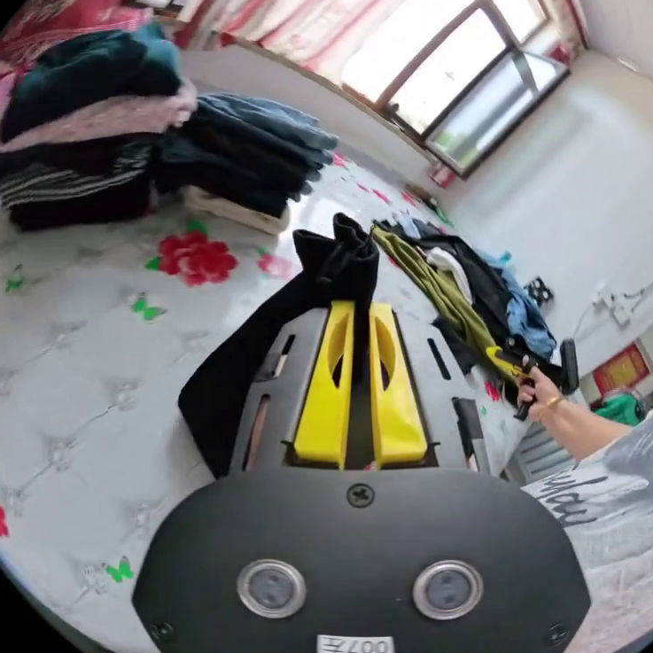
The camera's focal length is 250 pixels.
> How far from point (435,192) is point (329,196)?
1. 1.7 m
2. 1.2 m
1
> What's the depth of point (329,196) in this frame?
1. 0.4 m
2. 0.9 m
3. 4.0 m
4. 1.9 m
2
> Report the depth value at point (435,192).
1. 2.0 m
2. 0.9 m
1
